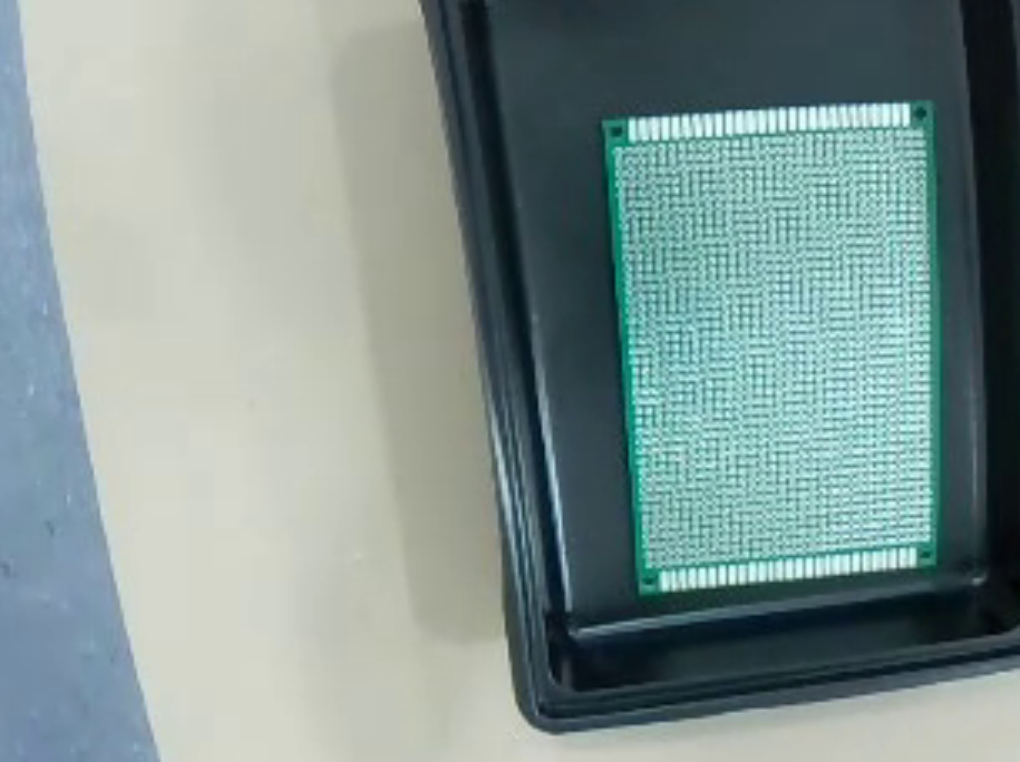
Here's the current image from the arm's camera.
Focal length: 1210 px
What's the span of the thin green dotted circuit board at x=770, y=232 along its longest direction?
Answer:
120 mm
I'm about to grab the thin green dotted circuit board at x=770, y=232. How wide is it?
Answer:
78 mm
